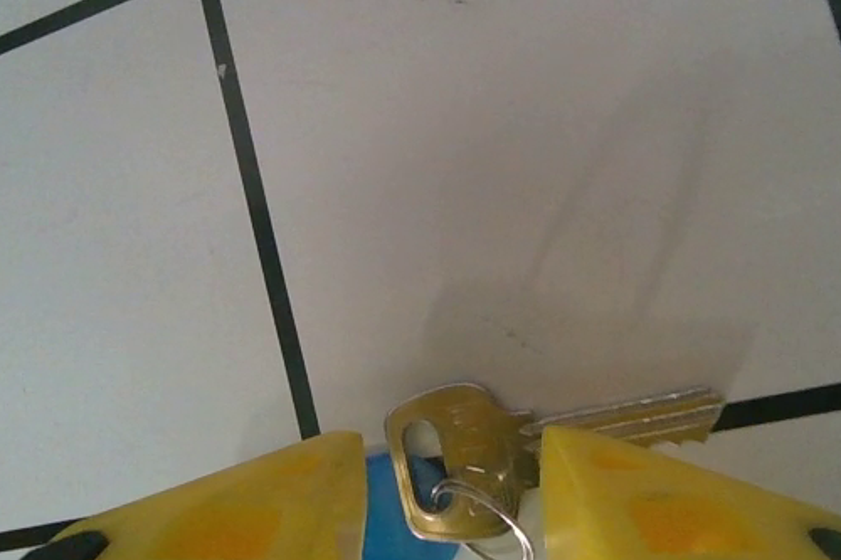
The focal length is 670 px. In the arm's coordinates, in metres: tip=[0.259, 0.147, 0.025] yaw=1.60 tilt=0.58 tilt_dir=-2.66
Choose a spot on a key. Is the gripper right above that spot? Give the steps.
Key: pixel (490, 443)
Going straight down, the gripper lands at: (480, 433)
Error right in the image ≈ 0.001 m
Error up in the image ≈ -0.001 m
Image right, in the arm's axes = (cos(yaw), sin(yaw)) = (cos(1.60), sin(1.60)) = (-0.029, 1.000)
Image up, in the arm's axes = (-sin(yaw), cos(yaw)) = (-1.000, -0.029)
Move = error right × image right + error up × image up = 0.001 × (-0.029, 1.000) + (-0.001) × (-1.000, -0.029) = (0.001, 0.001) m
Goal = tip + move = (0.259, 0.147) + (0.001, 0.001) = (0.260, 0.148) m
Distance to move = √(0.001² + 0.001²) = 0.001 m
Lined up (within 0.02 m)? 0.001 < 0.02, so yes
